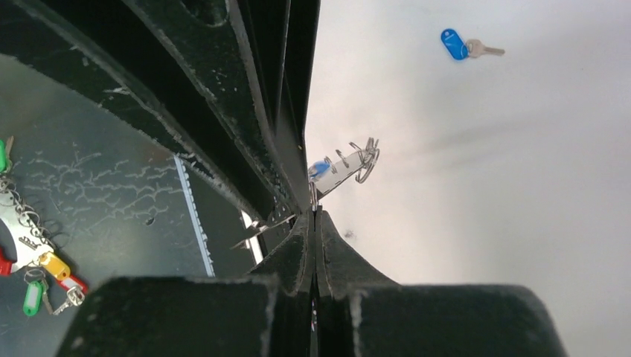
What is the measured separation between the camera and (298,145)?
0.363 feet

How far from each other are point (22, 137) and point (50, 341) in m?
0.29

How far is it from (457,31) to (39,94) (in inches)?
23.46

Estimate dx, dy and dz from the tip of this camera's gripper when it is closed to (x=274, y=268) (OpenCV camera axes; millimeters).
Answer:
(-9, 6, -69)

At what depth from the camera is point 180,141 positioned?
8.7 cm

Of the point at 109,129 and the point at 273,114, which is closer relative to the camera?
the point at 273,114

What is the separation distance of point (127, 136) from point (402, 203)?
39.3 centimetres

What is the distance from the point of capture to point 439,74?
44.1 centimetres

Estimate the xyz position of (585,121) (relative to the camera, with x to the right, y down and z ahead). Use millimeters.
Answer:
(365, -78, 433)

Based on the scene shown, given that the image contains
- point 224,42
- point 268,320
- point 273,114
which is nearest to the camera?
point 268,320

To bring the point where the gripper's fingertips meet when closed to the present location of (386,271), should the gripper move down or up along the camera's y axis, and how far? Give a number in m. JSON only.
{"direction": "down", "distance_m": 0.109}

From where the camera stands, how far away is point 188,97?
87 mm

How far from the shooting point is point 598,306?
1.399 ft

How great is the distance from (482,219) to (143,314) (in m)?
0.47

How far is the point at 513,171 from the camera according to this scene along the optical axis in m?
0.43

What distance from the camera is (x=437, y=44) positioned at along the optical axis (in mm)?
443

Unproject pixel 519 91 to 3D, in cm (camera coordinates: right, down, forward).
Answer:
(27.6, -12.1, 43.7)

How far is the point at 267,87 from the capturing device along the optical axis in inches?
3.11

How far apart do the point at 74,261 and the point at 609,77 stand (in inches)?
30.78

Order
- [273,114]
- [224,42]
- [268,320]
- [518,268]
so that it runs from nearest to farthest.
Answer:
[268,320] → [224,42] → [273,114] → [518,268]

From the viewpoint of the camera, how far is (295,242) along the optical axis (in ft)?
0.33

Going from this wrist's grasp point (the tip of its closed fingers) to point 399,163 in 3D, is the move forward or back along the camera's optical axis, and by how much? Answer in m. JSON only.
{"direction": "forward", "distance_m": 0.290}

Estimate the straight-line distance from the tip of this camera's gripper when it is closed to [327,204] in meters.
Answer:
0.29

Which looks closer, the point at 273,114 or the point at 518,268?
the point at 273,114

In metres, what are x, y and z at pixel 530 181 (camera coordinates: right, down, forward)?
(0.289, 0.004, 0.433)

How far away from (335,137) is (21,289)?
1.596 feet

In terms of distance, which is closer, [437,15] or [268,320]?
[268,320]
